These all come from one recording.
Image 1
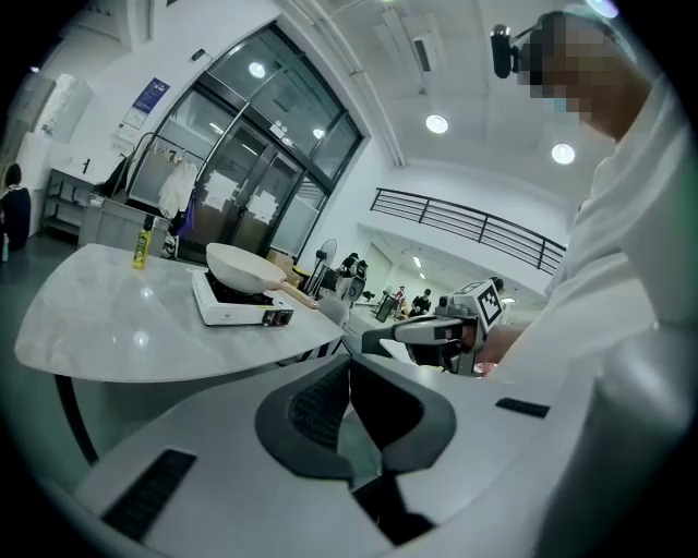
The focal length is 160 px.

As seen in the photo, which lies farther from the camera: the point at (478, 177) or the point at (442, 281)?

point at (442, 281)

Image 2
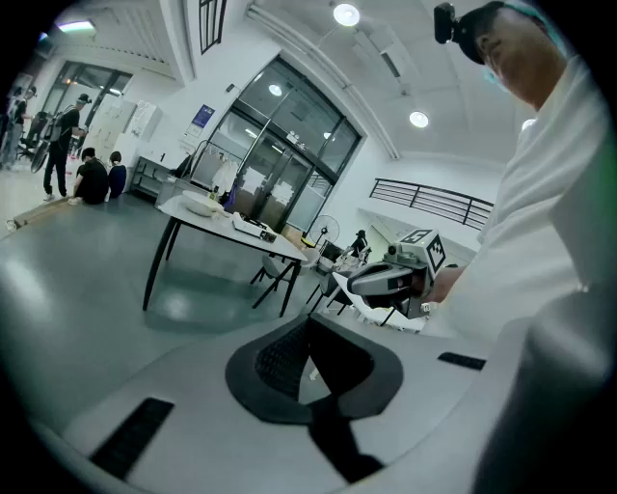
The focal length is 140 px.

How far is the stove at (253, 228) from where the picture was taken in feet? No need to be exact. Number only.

3

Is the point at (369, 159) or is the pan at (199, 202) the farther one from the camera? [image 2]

point at (369, 159)

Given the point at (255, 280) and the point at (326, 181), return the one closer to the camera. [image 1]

point at (255, 280)

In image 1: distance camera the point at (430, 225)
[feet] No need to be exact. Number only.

12

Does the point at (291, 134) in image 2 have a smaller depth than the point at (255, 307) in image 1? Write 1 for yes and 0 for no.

0

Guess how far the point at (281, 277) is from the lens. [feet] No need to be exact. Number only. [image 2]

5

